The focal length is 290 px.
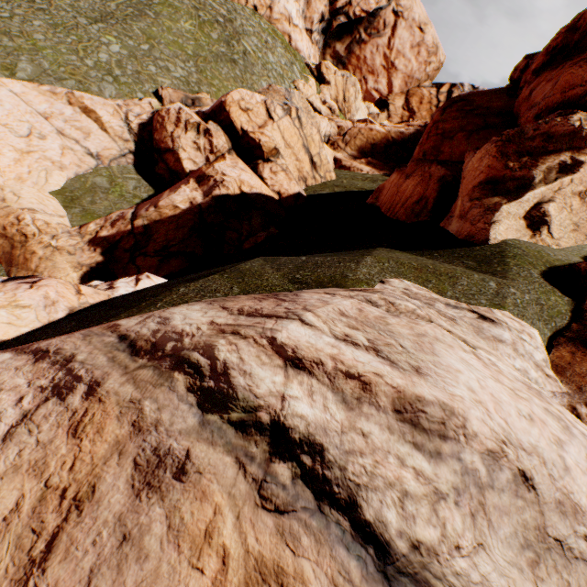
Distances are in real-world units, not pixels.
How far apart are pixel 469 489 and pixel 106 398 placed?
2.09 m

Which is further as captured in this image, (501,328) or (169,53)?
(169,53)

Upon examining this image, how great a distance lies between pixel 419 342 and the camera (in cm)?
222

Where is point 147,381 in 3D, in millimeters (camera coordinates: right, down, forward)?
(-955, 572, 1916)

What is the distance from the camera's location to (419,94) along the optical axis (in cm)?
5481

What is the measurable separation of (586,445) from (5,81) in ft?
93.9

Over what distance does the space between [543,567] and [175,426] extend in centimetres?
195

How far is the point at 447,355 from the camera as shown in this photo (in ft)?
6.84

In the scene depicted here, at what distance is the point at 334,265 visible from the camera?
5430 millimetres

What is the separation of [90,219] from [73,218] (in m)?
0.77

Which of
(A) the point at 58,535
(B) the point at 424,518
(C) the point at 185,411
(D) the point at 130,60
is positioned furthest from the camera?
(D) the point at 130,60

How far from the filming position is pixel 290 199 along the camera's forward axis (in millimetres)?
20750

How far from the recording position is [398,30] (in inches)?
1987

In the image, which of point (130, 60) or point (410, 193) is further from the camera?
point (130, 60)

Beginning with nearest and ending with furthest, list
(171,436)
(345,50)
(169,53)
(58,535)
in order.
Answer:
(58,535)
(171,436)
(169,53)
(345,50)

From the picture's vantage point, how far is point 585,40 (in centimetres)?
865

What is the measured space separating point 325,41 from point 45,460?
6675 cm

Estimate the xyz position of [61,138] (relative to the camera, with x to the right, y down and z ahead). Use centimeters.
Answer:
(-1470, -987, 1862)

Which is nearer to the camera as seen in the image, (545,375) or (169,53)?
(545,375)

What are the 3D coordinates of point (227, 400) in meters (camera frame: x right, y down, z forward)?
(-0.40, 0.64, 1.77)

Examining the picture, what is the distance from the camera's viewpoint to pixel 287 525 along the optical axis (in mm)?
1279

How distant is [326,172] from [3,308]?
2523 cm

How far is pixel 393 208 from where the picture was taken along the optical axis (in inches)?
541
